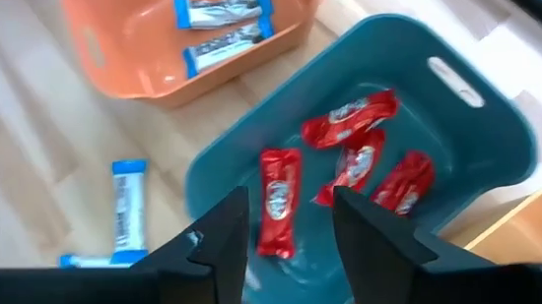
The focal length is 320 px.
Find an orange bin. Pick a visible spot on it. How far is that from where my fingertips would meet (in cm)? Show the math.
Where the fingertips would meet: pixel (299, 204), depth: about 10.9 cm
Orange bin: pixel (112, 53), depth: about 29.4 cm
Ahead = object depth - fingertip depth = 29.4 - 10.9 = 18.5 cm
Right of the fingertips: about -15.5 cm
Down from the fingertips: about -10.8 cm
Straight-line distance = sqrt(ahead^2 + right^2 + down^2) = sqrt(18.5^2 + (-15.5)^2 + (-10.8)^2) = 26.4 cm
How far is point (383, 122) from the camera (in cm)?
27.9
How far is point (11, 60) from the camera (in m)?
0.355
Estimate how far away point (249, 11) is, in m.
0.306
